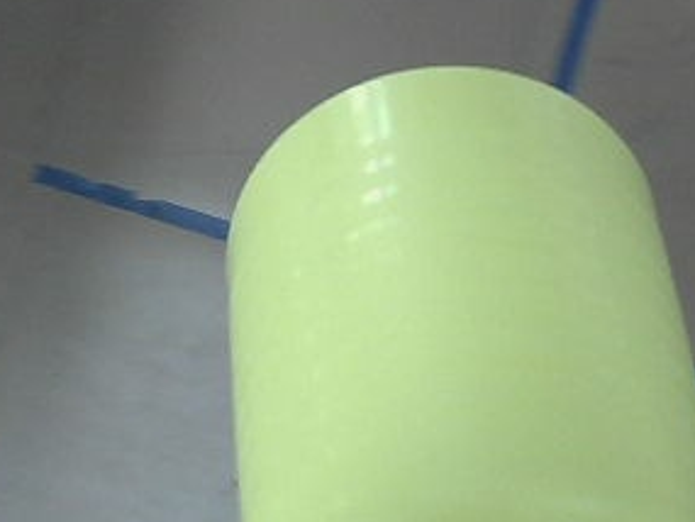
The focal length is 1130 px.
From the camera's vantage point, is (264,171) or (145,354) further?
(145,354)

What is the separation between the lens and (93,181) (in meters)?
0.570

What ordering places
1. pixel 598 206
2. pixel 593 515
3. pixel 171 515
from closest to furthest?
pixel 593 515 < pixel 598 206 < pixel 171 515

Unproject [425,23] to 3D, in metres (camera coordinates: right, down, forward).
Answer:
(0.036, -0.109, 0.517)

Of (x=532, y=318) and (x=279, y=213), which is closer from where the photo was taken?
(x=532, y=318)

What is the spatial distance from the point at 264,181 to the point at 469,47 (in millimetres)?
350

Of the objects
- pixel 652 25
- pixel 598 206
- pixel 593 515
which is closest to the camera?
pixel 593 515

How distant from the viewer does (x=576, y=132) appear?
0.168 metres

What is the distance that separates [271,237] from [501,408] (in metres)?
0.051

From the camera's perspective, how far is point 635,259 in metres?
0.154

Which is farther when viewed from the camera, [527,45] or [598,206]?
[527,45]

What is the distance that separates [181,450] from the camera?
0.537 meters

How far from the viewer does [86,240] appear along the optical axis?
568mm

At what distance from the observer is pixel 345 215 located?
155 millimetres

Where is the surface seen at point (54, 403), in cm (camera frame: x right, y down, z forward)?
(-14.3, 7.0, 56.4)

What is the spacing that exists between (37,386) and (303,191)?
1.428 feet

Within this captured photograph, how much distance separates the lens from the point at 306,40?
538mm

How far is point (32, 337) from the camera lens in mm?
573

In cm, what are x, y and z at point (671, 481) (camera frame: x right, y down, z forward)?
(3.7, 2.5, 12.8)

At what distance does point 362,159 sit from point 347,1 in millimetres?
387

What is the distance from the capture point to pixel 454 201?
0.151 m

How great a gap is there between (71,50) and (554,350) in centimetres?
49.3

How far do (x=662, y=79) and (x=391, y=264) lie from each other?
1.190 ft
